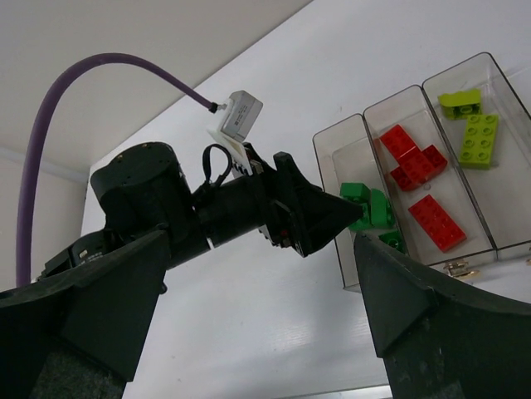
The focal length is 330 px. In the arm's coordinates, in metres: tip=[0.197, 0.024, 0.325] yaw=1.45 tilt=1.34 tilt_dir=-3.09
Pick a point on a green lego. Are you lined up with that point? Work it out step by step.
Green lego: pixel (482, 126)
Spot straight below the gripper: (423, 301)
Error right in the picture ≈ 0.105 m
Error up in the picture ≈ 0.192 m
Picture right, in the arm's axes = (cos(yaw), sin(yaw)) = (cos(1.45), sin(1.45)) = (0.121, 0.993)
Picture up, in the arm's axes = (-sin(yaw), cos(yaw)) = (-0.993, 0.121)
Move = error right × picture right + error up × picture up = 0.105 × (0.121, 0.993) + 0.192 × (-0.993, 0.121) = (-0.178, 0.127) m
Target = tip + move = (0.197, 0.024) + (-0.178, 0.127) = (0.019, 0.151) m
Length of the move = √((-0.178)² + 0.127²) = 0.219 m
Lined up (within 0.02 m)? 0.219 ≥ 0.02, so no
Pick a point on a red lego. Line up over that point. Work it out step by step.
Red lego: pixel (443, 230)
Spot straight below the gripper: (423, 301)
Error right in the picture ≈ 0.039 m
Error up in the picture ≈ 0.075 m
Picture right, in the arm's axes = (cos(yaw), sin(yaw)) = (cos(1.45), sin(1.45)) = (0.121, 0.993)
Picture up, in the arm's axes = (-sin(yaw), cos(yaw)) = (-0.993, 0.121)
Move = error right × picture right + error up × picture up = 0.039 × (0.121, 0.993) + 0.075 × (-0.993, 0.121) = (-0.070, 0.048) m
Target = tip + move = (0.197, 0.024) + (-0.070, 0.048) = (0.127, 0.072) m
Length of the move = √((-0.070)² + 0.048²) = 0.085 m
Lined up to begin with (within 0.02 m)? 0.085 ≥ 0.02, so no
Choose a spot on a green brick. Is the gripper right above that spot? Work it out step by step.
Green brick: pixel (382, 218)
Spot straight below the gripper: (423, 301)
Error right in the picture ≈ -0.024 m
Error up in the picture ≈ 0.100 m
Picture right, in the arm's axes = (cos(yaw), sin(yaw)) = (cos(1.45), sin(1.45)) = (0.121, 0.993)
Picture up, in the arm's axes = (-sin(yaw), cos(yaw)) = (-0.993, 0.121)
Move = error right × picture right + error up × picture up = -0.024 × (0.121, 0.993) + 0.100 × (-0.993, 0.121) = (-0.102, -0.012) m
Target = tip + move = (0.197, 0.024) + (-0.102, -0.012) = (0.095, 0.012) m
Length of the move = √((-0.102)² + (-0.012)²) = 0.103 m
Lined up (within 0.02 m)? 0.103 ≥ 0.02, so no
